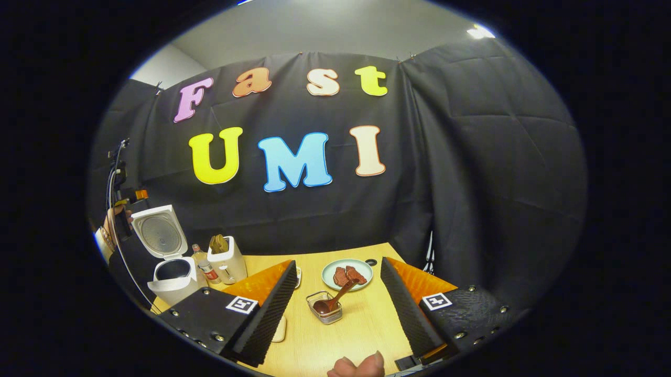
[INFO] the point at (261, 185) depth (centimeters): 78.5
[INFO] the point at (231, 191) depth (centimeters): 74.8
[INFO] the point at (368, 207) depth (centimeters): 89.9
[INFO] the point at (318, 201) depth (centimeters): 85.4
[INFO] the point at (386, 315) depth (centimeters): 37.1
